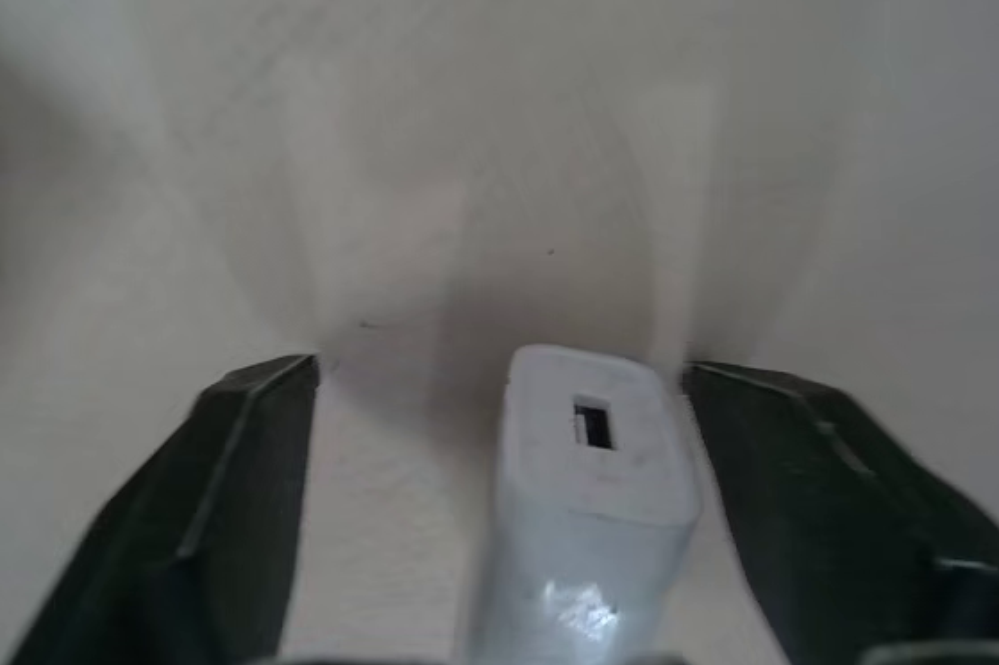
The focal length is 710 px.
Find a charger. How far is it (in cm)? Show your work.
Position in the image: (590, 501)
Edges: (492, 528), (680, 559)
Span in the image = sqrt((680 - 492)^2 + (559 - 528)^2) = 191 px
Real span: about 2.2 cm
Distance = focal length * real span / span in the image = 710 * 2.2 / 191 = 8.2 cm
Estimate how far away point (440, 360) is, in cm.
10.9
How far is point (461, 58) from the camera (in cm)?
8.8
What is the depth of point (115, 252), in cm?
10.5
